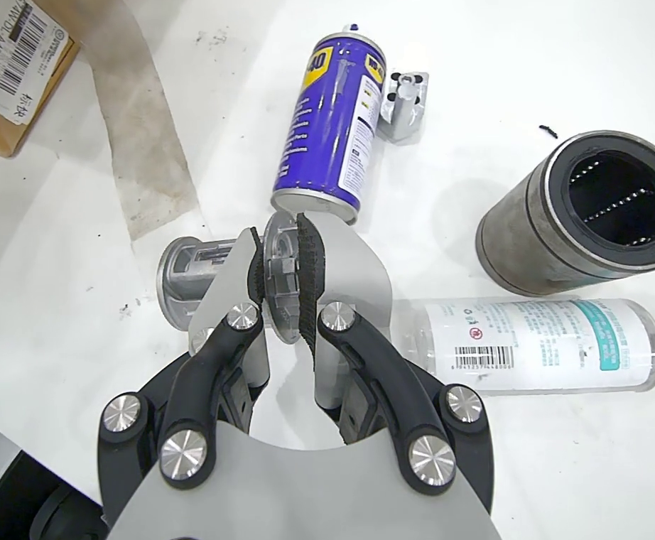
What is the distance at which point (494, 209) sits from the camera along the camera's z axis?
0.535 feet

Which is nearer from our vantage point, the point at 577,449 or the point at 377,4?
the point at 577,449

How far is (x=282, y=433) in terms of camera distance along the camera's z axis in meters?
0.175

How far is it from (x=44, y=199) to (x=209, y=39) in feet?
0.509

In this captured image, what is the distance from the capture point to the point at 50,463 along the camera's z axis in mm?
186

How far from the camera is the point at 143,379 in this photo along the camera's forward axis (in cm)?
18.8

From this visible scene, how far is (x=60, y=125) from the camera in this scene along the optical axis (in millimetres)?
224

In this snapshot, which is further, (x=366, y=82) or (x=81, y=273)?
(x=81, y=273)

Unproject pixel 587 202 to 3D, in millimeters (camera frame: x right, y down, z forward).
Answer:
(103, -26, 131)

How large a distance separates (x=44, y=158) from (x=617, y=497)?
14.86 inches

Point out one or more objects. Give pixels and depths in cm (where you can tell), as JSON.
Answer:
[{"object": "small metal bracket", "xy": [406, 98], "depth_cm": 17.4}, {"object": "blue spray can", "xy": [329, 133], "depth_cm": 14.8}, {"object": "grey bearing sleeve", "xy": [586, 212]}, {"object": "clear bottle", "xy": [545, 343]}]

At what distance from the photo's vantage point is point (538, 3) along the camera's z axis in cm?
20.2

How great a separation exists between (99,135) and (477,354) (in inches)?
10.23

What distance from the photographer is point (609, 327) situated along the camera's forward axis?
0.436 feet

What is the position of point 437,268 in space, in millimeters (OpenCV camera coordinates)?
(56, 0, 181)

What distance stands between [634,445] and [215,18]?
1.163 ft

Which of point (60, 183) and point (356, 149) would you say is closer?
point (356, 149)

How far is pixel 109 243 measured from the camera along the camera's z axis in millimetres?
204
